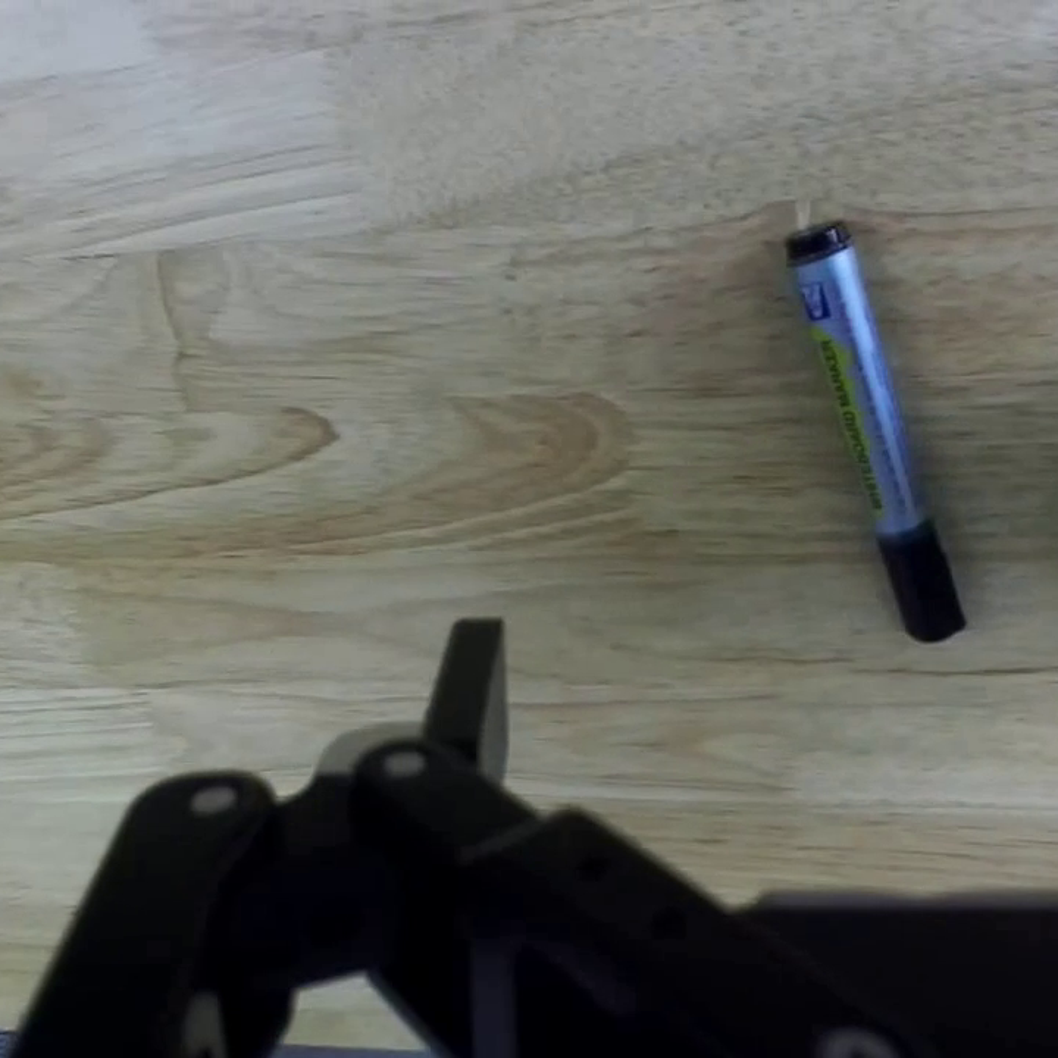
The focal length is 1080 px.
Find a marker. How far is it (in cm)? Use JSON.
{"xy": [825, 269], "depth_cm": 28.6}
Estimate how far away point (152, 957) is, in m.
0.09
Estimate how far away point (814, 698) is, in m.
0.36
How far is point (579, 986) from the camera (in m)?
0.09
